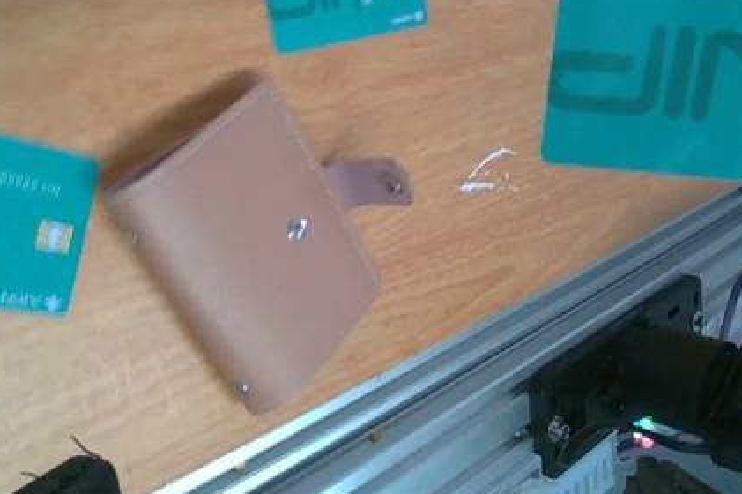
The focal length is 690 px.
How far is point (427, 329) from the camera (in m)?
0.344
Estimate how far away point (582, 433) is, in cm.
42.7
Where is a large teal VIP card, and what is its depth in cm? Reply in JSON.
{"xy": [721, 53], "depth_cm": 15.1}
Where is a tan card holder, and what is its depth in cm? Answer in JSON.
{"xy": [237, 217], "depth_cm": 24.7}
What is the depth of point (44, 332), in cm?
22.6
